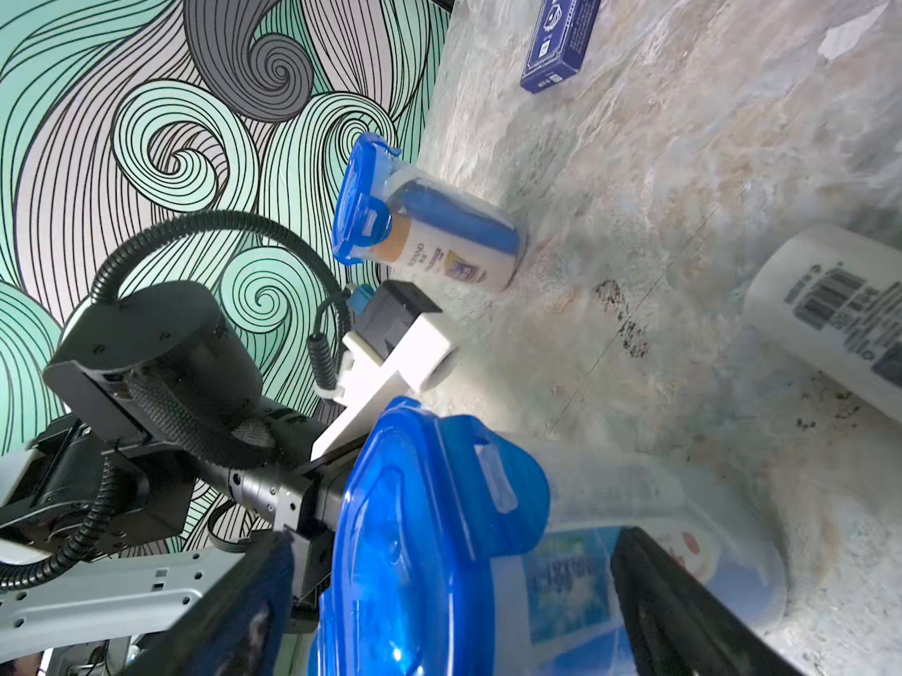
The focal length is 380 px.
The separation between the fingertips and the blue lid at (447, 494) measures 25 mm.
